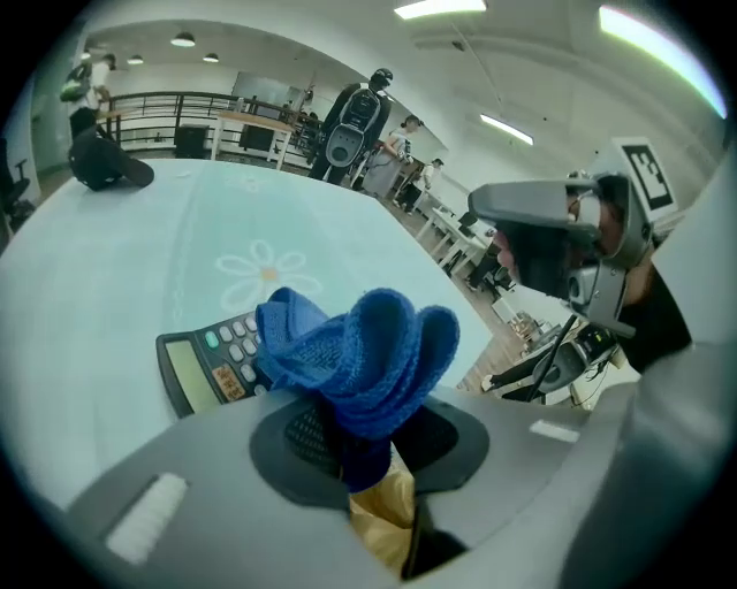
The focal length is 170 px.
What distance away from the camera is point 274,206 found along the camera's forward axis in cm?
36.0

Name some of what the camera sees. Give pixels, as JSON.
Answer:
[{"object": "cloth", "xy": [363, 351]}]

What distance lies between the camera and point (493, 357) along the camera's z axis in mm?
1971

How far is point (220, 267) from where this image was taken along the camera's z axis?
20.2cm

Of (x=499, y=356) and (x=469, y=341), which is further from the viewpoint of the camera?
(x=499, y=356)

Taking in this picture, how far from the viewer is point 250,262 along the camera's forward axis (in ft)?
0.768

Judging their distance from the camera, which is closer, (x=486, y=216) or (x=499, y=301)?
(x=486, y=216)

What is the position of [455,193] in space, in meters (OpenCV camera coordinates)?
(2.573, -2.819, 4.336)

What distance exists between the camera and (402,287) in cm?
39.6

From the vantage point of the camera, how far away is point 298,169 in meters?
2.701

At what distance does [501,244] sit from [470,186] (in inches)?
215.03

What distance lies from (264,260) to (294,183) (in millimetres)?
406

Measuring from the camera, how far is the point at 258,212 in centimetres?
31.8

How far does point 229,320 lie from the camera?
15.3 cm

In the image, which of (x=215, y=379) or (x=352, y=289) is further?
(x=352, y=289)

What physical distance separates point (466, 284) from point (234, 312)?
3.587m

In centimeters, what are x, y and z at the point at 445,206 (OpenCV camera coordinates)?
(223.0, -240.5, 441.6)

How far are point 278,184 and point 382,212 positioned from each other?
1.456 ft
